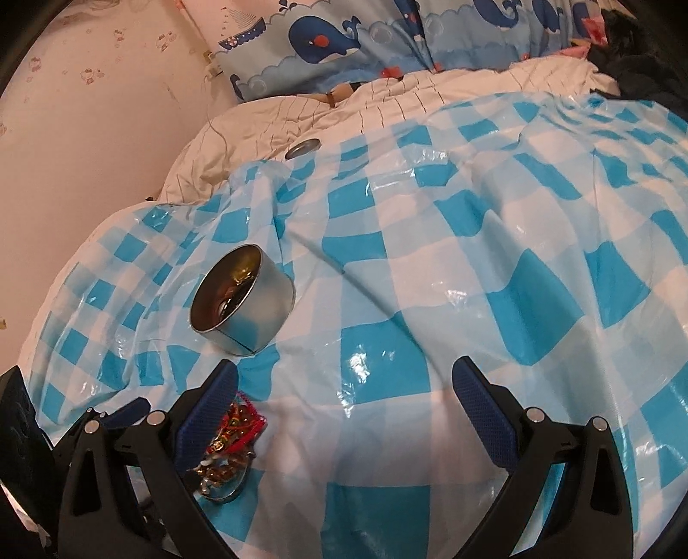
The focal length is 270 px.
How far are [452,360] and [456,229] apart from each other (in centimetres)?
11.2

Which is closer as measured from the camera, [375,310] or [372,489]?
[372,489]

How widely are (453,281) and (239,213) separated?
12.72 inches

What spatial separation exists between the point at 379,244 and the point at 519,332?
0.464 ft

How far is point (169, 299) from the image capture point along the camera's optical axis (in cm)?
30.0

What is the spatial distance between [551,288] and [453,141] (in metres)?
0.316

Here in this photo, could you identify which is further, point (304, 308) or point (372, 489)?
point (304, 308)

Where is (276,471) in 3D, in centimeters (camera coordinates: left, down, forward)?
(4.5, 11.7, 13.4)

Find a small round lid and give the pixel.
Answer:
(303,148)

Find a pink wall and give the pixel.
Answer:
(86, 129)

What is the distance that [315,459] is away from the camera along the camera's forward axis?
134 millimetres

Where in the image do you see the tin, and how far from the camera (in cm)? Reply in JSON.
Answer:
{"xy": [243, 301], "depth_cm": 20.1}

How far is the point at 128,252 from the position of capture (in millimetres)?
391

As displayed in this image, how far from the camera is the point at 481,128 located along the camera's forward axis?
32.3 cm

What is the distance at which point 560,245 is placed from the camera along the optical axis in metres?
0.131

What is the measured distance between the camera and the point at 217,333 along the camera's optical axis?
0.676 feet

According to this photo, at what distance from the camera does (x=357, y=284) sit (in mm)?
210

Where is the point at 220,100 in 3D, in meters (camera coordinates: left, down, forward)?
(0.583, -0.868, 0.899)

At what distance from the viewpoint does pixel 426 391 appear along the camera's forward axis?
14.1cm

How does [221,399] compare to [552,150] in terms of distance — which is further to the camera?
[552,150]

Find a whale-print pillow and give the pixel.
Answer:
[344, 43]
